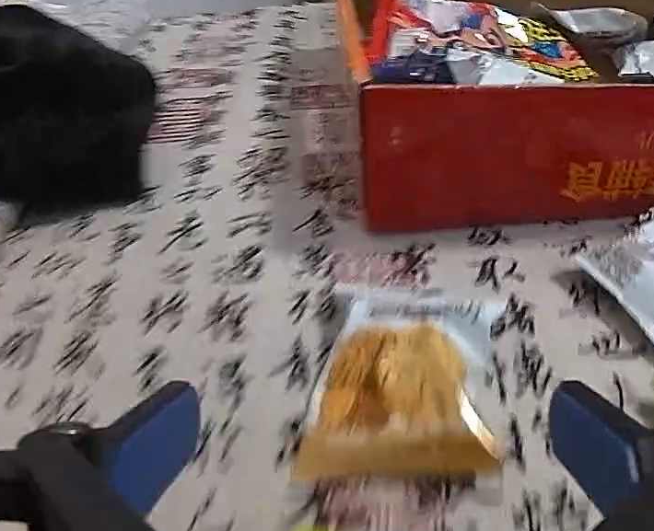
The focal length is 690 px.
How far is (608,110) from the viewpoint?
25.6cm

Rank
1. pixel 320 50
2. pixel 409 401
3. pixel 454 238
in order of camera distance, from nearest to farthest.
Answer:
1. pixel 409 401
2. pixel 454 238
3. pixel 320 50

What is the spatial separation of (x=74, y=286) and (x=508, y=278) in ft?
0.594

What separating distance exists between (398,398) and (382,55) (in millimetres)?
231

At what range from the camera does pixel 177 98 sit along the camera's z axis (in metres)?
0.418

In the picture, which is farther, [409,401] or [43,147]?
[43,147]

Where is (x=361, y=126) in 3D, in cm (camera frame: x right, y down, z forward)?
(1.3, -5.4, 26.2)

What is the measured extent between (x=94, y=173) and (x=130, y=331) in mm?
107

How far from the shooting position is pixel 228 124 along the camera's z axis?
380mm

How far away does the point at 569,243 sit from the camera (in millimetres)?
285

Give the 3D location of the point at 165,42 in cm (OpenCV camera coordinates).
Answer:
(-12.6, -16.8, 49.8)

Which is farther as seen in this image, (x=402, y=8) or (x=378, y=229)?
(x=402, y=8)

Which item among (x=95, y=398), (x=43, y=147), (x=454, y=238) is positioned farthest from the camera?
(x=43, y=147)

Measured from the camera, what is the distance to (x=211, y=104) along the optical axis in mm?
406

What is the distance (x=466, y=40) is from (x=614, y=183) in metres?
0.147

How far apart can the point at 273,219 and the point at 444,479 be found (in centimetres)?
15.2

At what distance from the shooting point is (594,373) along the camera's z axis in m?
0.229

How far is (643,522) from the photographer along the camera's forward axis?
0.232ft

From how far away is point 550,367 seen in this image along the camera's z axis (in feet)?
0.762

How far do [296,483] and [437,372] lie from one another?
56 mm

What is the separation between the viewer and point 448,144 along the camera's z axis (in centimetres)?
26.6

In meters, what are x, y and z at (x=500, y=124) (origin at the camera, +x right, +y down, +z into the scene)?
(0.068, -0.055, 0.261)

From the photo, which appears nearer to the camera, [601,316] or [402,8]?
[601,316]
